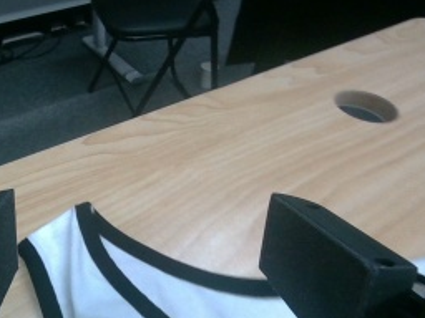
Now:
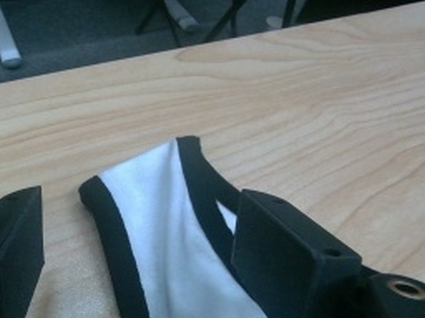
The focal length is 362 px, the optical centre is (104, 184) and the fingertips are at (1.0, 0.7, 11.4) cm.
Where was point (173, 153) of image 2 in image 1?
[73, 216]
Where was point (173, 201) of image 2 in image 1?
[72, 247]
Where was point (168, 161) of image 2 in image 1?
[70, 221]
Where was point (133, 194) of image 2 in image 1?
[52, 246]
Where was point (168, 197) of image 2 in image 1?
[70, 246]
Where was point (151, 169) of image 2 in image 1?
[61, 228]
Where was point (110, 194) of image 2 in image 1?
[36, 251]
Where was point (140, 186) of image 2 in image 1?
[55, 240]
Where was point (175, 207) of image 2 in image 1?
[74, 252]
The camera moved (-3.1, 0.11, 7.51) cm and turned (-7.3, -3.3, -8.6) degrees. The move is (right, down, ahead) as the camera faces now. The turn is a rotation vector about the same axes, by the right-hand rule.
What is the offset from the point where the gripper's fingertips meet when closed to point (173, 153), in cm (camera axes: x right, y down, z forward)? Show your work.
Match in image 1: (73, 216)
Lens distortion: small
Without the rotation = (73, 216) rotated by (7.3, 3.3, 8.6) degrees = (93, 167)
Disparity in x = 93 - 173 = -80 px
Pixels from centre = 93 - 104 = -11 px
Depth = (focal length * move right - pixels from centre * move ahead) / disparity = (362 * (-3.1) - (-11) * 7.51) / (-80) = (-1122.2 - (-82.61)) / (-80) = -1039.59 / (-80) = 13.0 cm
Right of the camera = (x - centre x) * depth / focal length = (173 - 104) * 13.0 / 362 = 2.5 cm
Down from the camera = (y - centre y) * depth / focal length = (153 - 184) * 13.0 / 362 = -1.1 cm
Offset = (right, down, depth) - fingertips = (2.5, -1.1, 13.0) - (1.0, 0.7, 11.4) = (1.5, -1.8, 1.6) cm
Would the fingertips close on that exact spot? no
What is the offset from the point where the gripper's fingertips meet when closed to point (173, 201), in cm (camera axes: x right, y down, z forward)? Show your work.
Match in image 1: (72, 247)
Lens distortion: small
Without the rotation = (72, 247) rotated by (7.3, 3.3, 8.6) degrees = (88, 196)
Disparity in x = 88 - 173 = -85 px
Pixels from centre = 88 - 104 = -16 px
Depth = (focal length * move right - pixels from centre * move ahead) / disparity = (362 * (-3.1) - (-16) * 7.51) / (-85) = (-1122.2 - (-120.16)) / (-85) = -1002.04 / (-85) = 11.8 cm
Right of the camera = (x - centre x) * depth / focal length = (173 - 104) * 11.8 / 362 = 2.2 cm
Down from the camera = (y - centre y) * depth / focal length = (201 - 184) * 11.8 / 362 = 0.6 cm
Offset = (right, down, depth) - fingertips = (2.2, 0.6, 11.8) - (1.0, 0.7, 11.4) = (1.2, -0.1, 0.4) cm
Would the fingertips close on that exact spot? yes
